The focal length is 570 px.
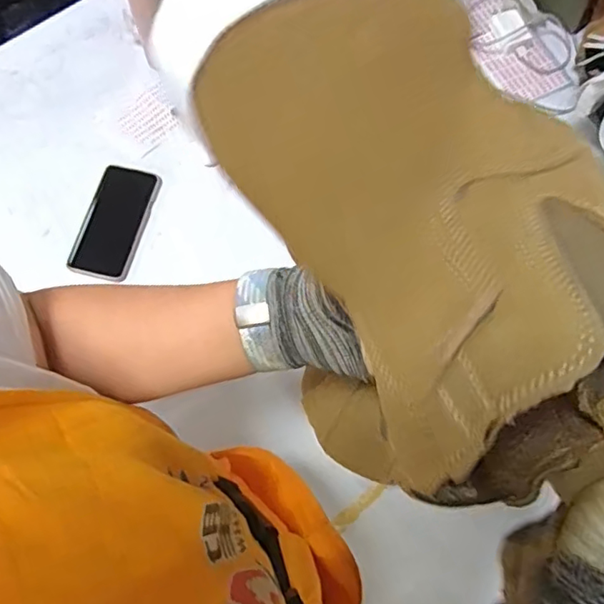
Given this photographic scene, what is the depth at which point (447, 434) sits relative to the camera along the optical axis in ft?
0.610

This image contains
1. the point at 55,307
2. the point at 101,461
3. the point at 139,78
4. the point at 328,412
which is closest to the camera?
the point at 101,461

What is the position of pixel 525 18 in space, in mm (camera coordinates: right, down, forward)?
(343, -430, 905)

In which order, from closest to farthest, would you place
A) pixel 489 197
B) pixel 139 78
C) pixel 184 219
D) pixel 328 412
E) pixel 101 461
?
pixel 489 197 < pixel 101 461 < pixel 328 412 < pixel 184 219 < pixel 139 78

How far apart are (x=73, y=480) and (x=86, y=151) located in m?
0.694

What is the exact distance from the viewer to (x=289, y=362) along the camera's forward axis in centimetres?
36.3

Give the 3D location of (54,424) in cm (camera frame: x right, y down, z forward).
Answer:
(-12.0, 6.0, 27.1)

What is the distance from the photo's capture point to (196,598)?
0.269m

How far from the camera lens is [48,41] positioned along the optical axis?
924 mm

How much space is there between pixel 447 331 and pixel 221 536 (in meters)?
0.223

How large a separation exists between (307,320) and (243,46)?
143 millimetres

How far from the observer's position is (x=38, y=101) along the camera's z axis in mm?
878

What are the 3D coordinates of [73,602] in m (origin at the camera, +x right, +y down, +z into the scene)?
(-0.090, 0.119, 0.215)

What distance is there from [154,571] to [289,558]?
0.192 meters

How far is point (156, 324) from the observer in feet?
1.223

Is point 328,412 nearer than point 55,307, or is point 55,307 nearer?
point 55,307

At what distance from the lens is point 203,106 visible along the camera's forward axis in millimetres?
286

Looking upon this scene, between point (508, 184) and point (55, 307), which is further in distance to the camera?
point (55, 307)

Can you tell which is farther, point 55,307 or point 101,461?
point 55,307

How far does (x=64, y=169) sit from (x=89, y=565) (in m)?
0.711

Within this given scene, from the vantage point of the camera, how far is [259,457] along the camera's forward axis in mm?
518

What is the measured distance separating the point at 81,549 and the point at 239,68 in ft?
0.738

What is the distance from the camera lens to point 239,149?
0.286 m
